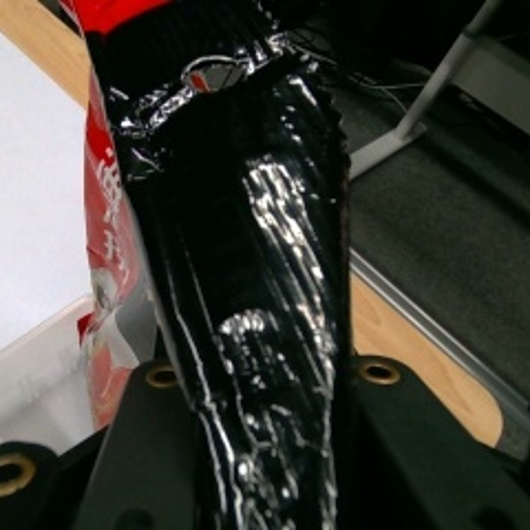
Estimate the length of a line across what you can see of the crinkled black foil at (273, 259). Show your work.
Real span ≈ 2.9 cm
Edges: (154, 289), (343, 242)
Span in the image = √((343 - 154)² + (289 - 242)²) = 195 px
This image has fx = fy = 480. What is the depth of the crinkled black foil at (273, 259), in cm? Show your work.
Depth = focal length × real span / span in the image = 480 × 2.9 / 195 = 7.1 cm
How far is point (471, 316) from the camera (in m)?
1.265
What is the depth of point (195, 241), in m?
0.071
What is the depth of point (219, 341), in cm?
6.6
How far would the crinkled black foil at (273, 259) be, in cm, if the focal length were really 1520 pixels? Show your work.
Depth = focal length × real span / span in the image = 1520 × 2.9 / 195 = 22.6 cm
